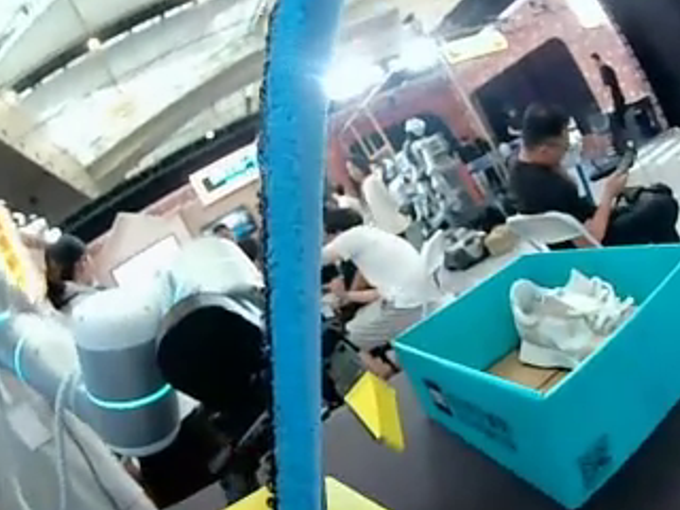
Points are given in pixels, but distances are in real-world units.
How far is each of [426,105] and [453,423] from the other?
648.7cm

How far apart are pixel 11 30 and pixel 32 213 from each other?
3.46 metres

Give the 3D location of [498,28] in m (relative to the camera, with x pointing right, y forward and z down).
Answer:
(2.339, 5.707, -3.381)

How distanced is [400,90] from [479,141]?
143.4 cm

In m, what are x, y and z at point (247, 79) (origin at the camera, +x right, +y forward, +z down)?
(-1.416, 6.683, -2.842)

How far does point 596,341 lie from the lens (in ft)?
1.60

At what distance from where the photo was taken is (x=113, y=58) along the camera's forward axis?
5.31 m

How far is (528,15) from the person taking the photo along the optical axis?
18.039 ft

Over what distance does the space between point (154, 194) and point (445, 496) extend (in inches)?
294.89

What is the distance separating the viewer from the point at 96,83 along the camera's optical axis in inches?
216.49

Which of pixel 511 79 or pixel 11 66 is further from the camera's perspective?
pixel 511 79

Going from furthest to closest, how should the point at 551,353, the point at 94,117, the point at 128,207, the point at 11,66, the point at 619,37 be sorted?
1. the point at 128,207
2. the point at 94,117
3. the point at 619,37
4. the point at 11,66
5. the point at 551,353

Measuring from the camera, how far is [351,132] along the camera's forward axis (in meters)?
6.92

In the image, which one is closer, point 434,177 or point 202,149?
point 434,177

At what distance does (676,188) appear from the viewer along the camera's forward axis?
10.186 ft

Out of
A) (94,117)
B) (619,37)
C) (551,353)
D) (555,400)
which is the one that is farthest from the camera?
(94,117)

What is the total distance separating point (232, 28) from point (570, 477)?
7.15m

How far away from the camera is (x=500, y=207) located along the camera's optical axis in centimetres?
485.7

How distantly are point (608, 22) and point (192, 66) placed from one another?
624.8cm

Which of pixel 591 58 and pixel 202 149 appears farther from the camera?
pixel 202 149

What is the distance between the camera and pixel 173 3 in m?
5.23

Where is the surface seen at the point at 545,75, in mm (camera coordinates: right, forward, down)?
(2924, 5568, -2635)

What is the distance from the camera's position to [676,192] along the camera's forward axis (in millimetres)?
3034
